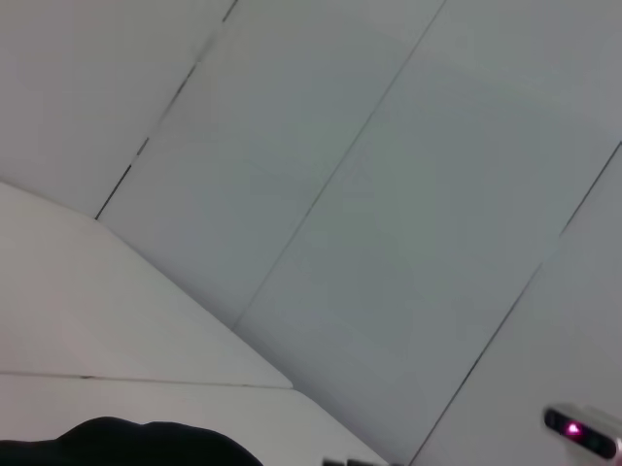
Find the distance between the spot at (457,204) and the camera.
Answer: It's about 92.5 cm away.
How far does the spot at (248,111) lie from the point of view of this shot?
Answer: About 109.0 cm.
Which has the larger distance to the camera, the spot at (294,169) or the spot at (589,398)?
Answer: The spot at (294,169) is further.
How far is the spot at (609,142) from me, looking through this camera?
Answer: Approximately 86.9 cm.
